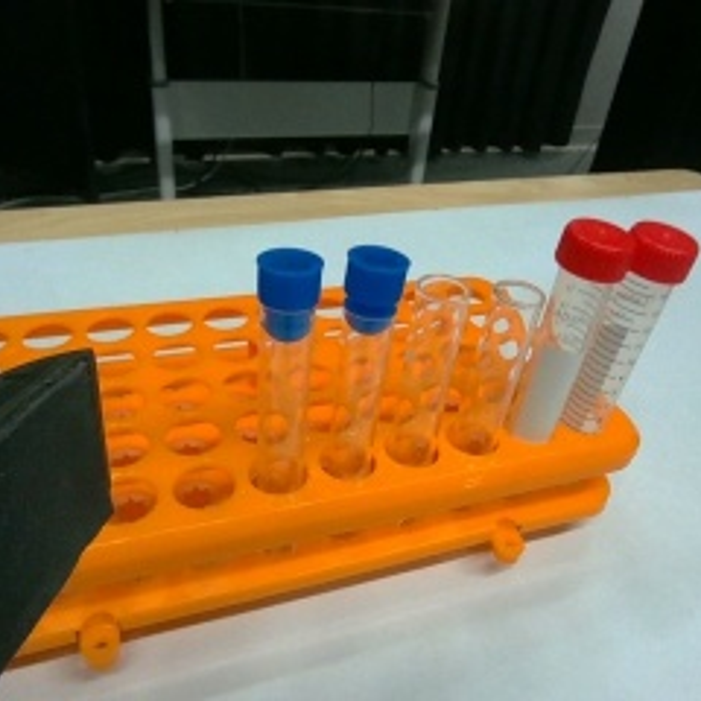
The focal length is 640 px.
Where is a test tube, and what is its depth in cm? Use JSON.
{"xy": [667, 249], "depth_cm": 18.6}
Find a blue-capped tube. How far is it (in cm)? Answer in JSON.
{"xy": [290, 267], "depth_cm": 15.5}
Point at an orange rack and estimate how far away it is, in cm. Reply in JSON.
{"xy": [208, 547], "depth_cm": 18.2}
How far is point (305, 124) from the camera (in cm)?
179.7
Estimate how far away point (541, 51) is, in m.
2.359
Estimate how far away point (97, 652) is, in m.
0.180
